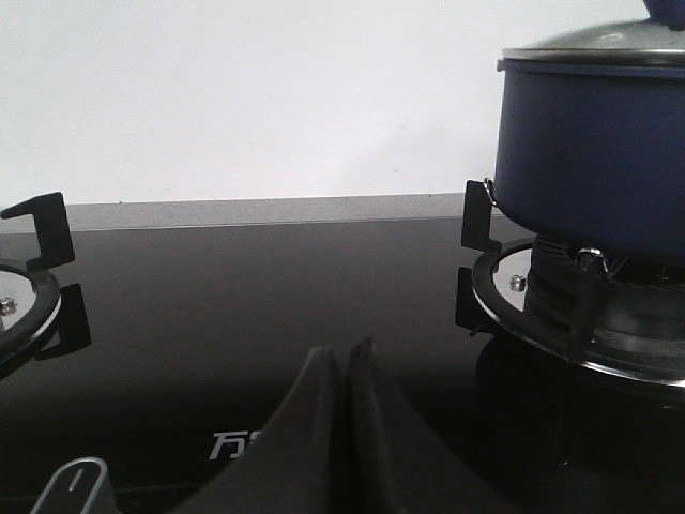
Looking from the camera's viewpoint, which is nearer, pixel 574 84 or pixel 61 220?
pixel 574 84

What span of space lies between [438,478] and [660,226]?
206 mm

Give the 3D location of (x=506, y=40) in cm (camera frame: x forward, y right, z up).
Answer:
(52.3, 16.1, 19.2)

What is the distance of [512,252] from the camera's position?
0.38 meters

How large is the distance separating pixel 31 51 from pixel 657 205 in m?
0.51

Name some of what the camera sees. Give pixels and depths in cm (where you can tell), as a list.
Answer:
- black glass hob [268, 288]
- pot [594, 151]: 23.5 cm

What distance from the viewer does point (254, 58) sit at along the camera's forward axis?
50.4cm

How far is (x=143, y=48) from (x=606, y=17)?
0.45m

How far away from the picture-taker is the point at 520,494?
0.657 feet

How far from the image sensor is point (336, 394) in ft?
0.31

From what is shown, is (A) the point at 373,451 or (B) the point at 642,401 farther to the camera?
(B) the point at 642,401

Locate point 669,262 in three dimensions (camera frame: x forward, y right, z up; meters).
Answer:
(0.236, 0.144, -0.012)

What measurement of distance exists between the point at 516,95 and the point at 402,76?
27.0 cm

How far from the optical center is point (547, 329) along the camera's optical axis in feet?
0.94

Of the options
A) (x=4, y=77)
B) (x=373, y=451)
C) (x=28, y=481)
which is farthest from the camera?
(x=4, y=77)

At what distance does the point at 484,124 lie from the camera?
1.803ft

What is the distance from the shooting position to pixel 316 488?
6.5cm

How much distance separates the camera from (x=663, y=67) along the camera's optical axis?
20.7cm
